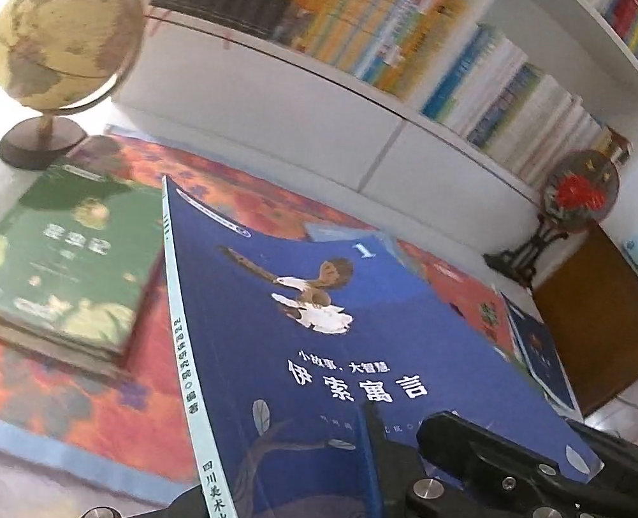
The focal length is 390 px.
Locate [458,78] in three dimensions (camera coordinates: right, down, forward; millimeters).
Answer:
(250, -338, 633)

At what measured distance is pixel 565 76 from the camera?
661 mm

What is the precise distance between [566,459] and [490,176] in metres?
0.671

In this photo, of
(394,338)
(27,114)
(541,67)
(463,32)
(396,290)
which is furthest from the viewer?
(541,67)

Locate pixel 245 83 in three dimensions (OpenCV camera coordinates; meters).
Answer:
(-0.120, -0.295, 0.601)

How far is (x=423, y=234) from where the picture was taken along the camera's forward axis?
2.416ft

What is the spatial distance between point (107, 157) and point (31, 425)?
1.181 ft

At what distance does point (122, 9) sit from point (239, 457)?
0.454 m

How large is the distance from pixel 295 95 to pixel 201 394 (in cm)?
61.4

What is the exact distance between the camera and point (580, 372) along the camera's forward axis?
0.645 meters

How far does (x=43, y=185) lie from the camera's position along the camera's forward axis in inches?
13.12

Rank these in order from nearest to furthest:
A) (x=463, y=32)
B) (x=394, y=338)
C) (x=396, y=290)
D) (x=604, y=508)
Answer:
1. (x=604, y=508)
2. (x=394, y=338)
3. (x=396, y=290)
4. (x=463, y=32)

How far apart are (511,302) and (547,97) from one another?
423 millimetres

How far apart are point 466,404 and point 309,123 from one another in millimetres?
583

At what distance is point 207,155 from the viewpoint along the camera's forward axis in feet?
1.927

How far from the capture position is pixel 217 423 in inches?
3.30

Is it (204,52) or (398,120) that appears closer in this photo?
(204,52)

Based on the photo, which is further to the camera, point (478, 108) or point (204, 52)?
point (478, 108)

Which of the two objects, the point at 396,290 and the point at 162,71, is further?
the point at 162,71

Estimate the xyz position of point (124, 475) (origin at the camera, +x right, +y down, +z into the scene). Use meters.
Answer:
(-0.131, 0.139, 0.208)

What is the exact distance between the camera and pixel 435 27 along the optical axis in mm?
581

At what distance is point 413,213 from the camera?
76.3 centimetres

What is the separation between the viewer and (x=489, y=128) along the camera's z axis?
0.700m
